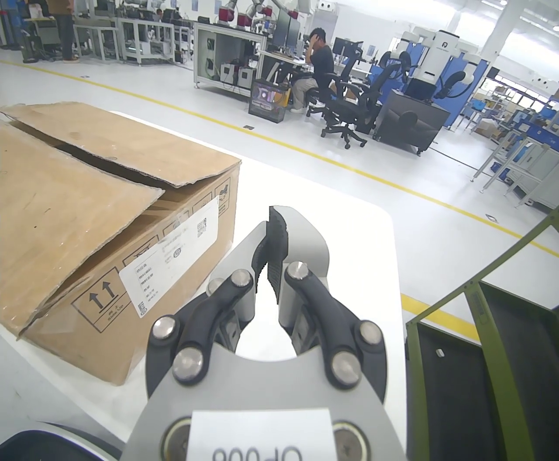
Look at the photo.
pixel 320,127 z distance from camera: 296 cm
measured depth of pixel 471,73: 240 cm
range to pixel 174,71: 394 cm
